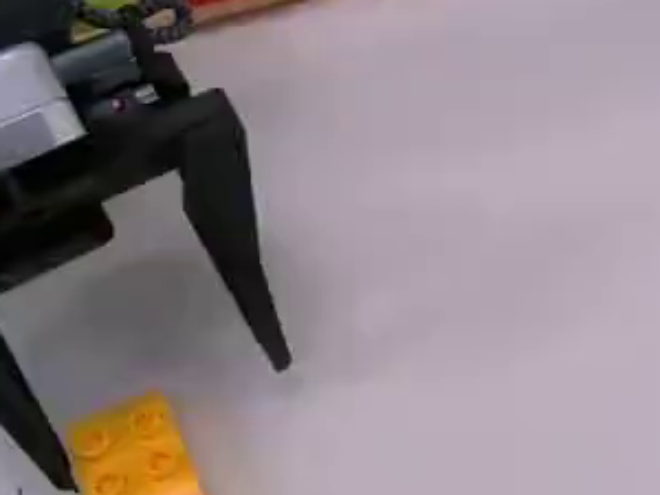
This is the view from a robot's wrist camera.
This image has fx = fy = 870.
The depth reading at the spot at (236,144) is 264 millimeters.
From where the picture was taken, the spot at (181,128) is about 259 millimeters away.
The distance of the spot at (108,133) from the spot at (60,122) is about 57 millimeters.
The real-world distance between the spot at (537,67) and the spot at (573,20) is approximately 46 millimeters.
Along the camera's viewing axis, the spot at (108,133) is 258 millimeters out.
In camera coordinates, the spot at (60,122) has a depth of 201 millimeters.
